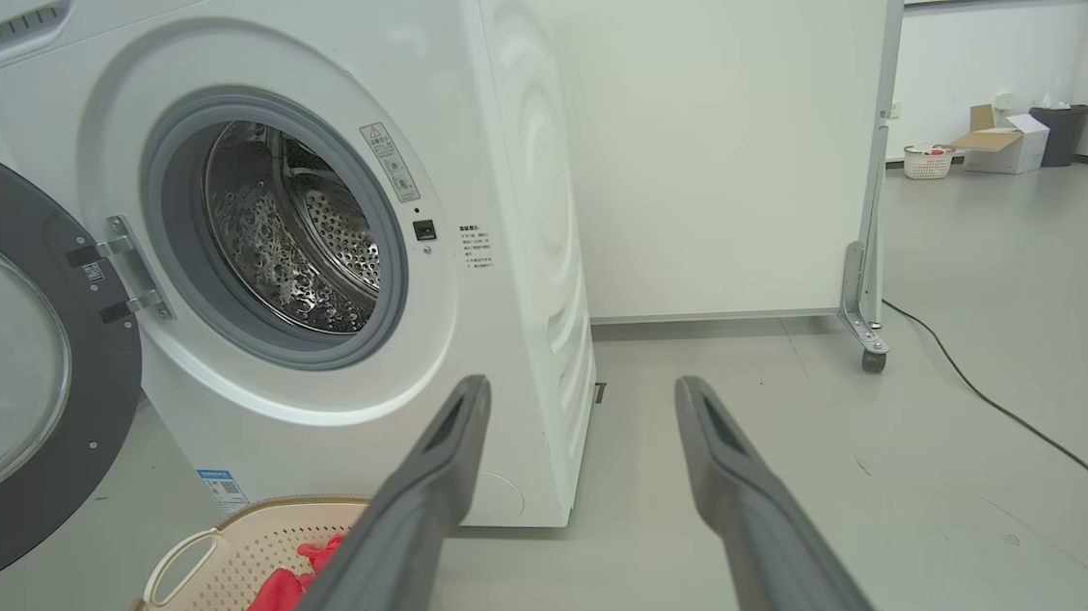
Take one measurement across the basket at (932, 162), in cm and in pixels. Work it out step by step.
Physical size ~ 22.4 cm
Edge pixels: (904, 162), (951, 162)
Apparent size = 951 - 904 = 47 px
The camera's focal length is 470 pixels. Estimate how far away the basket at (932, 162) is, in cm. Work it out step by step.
Distance from the camera = focal length * physical size / apparent size = 470 * 22.4 / 47 = 224.0 cm
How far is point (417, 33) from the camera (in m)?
0.39
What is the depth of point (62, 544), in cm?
79.8
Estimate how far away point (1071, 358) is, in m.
0.88
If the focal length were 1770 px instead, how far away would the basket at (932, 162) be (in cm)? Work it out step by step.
Distance from the camera = focal length * physical size / apparent size = 1770 * 22.4 / 47 = 843.6 cm
